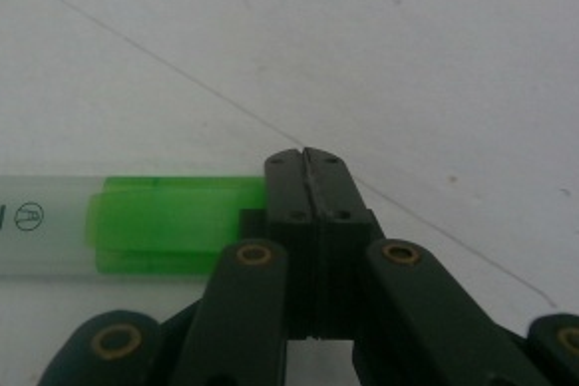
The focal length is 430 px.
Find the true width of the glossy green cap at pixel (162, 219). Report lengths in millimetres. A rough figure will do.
20 mm
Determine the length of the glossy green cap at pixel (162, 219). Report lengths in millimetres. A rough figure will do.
31 mm
